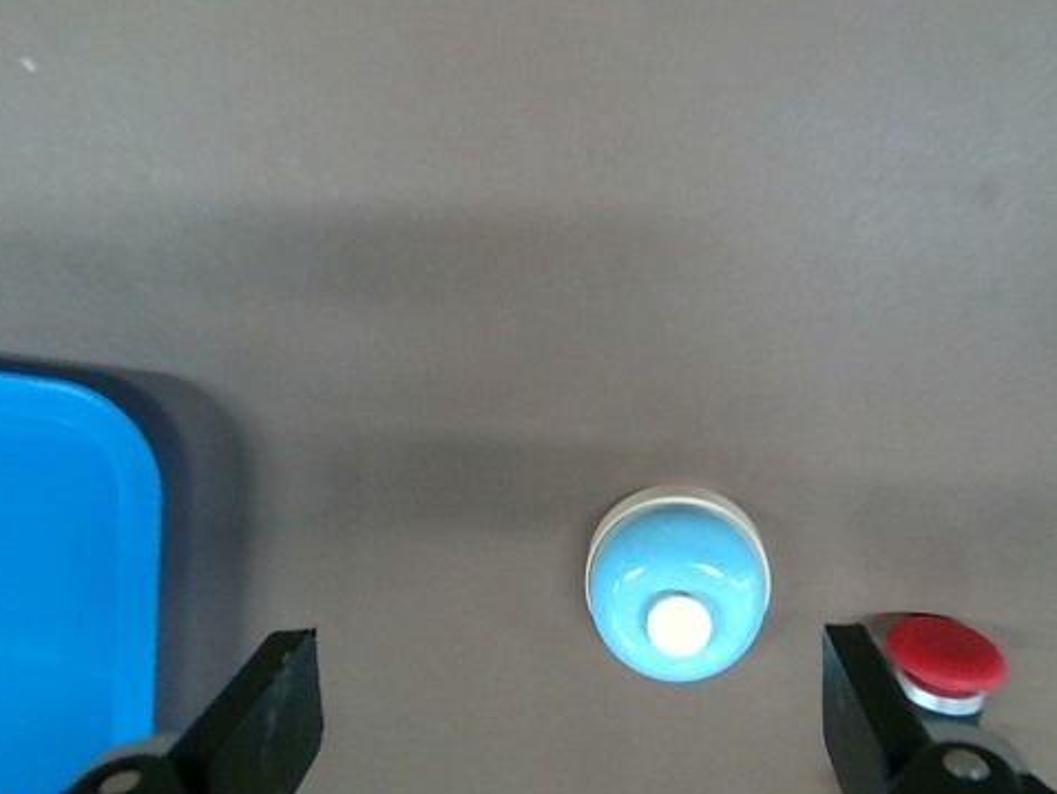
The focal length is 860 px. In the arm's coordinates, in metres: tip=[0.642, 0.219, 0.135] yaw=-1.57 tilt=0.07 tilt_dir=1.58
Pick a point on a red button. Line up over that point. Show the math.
Red button: at (947, 657)
Going straight down, the gripper lands at: (619, 455)
Error right in the picture ≈ 0.108 m
Error up in the picture ≈ -0.063 m
Picture right, in the arm's axes = (cos(yaw), sin(yaw)) = (cos(-1.57), sin(-1.57)) = (0.001, -1.000)
Picture up, in the arm's axes = (-sin(yaw), cos(yaw)) = (1.000, 0.001)
Move = error right × picture right + error up × picture up = 0.108 × (0.001, -1.000) + (-0.063) × (1.000, 0.001) = (-0.063, -0.108) m
New position = tip + move = (0.642, 0.219) + (-0.063, -0.108) = (0.579, 0.111) m
Distance to move = √((-0.063)² + (-0.108)²) = 0.125 m
Lined up to begin with (within 0.02 m)? 0.125 ≥ 0.02, so no
